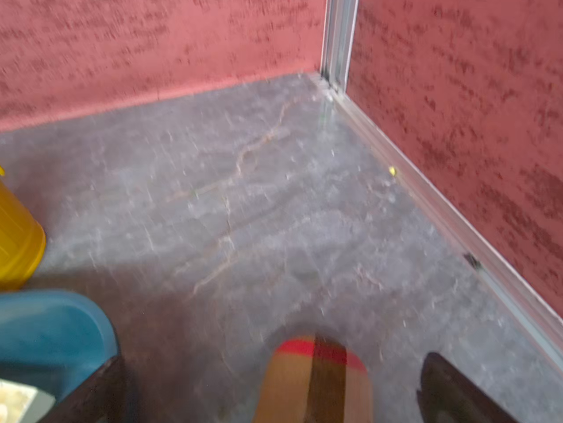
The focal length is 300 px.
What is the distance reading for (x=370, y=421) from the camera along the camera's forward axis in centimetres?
14.9

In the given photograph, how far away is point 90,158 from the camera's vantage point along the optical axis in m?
0.328

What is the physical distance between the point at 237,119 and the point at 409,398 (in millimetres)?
313

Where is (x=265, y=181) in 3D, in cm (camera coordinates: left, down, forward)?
(1.7, -2.9, 30.4)

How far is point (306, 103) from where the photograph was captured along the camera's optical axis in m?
0.395

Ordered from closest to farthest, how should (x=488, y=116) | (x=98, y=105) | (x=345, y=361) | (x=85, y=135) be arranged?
(x=345, y=361), (x=488, y=116), (x=85, y=135), (x=98, y=105)

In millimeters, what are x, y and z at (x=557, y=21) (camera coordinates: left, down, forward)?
(-193, -125, 214)

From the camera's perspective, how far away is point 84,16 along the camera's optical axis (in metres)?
0.339

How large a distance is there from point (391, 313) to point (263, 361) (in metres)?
0.095

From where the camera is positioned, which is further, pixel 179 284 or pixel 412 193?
pixel 412 193

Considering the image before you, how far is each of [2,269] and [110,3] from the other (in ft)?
0.985

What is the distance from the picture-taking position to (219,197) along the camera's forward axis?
29.1cm

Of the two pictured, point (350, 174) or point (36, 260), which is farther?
point (350, 174)

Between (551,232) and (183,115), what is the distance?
1.292 feet

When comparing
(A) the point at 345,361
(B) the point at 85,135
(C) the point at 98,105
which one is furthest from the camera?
(C) the point at 98,105

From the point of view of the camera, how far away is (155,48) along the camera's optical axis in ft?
1.280

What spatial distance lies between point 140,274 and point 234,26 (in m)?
0.340

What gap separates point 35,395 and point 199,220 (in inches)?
6.05

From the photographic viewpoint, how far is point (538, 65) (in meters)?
0.232

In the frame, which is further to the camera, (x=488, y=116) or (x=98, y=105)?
(x=98, y=105)

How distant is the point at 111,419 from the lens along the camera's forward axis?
8.7cm

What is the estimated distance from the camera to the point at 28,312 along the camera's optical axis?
15.3 centimetres

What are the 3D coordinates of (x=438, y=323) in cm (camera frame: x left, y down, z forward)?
(-10.8, 7.2, 21.4)
